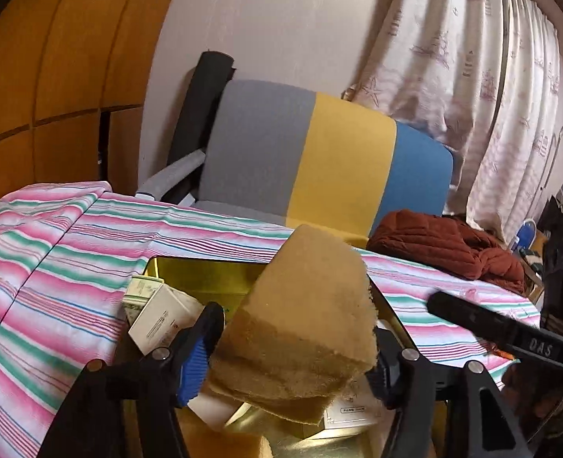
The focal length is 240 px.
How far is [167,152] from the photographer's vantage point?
1.19 metres

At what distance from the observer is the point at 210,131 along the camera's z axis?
3.159 feet

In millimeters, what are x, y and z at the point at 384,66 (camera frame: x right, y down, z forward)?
(481, -781, 882)

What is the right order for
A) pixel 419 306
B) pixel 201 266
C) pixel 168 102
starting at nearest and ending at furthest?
pixel 201 266 → pixel 419 306 → pixel 168 102

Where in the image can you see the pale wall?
[274,17]

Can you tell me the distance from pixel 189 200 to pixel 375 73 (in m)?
1.03

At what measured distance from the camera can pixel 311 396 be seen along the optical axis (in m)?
0.09

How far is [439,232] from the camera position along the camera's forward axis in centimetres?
52.7

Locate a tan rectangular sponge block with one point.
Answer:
(310, 320)

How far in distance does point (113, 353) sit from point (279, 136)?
89.1 centimetres

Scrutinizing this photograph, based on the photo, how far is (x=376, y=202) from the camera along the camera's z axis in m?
0.97

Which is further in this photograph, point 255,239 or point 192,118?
point 192,118

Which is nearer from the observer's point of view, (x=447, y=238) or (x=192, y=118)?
(x=447, y=238)

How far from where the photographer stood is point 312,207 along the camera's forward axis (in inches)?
38.37

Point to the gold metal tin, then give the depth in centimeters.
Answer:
(208,277), 25.9 centimeters

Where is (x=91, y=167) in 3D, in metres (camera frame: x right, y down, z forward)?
(-0.805, -0.271, 0.768)

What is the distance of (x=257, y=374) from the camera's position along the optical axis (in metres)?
0.09

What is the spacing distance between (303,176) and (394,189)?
1.327 ft

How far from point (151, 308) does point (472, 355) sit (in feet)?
1.48

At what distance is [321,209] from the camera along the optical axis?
0.98 m
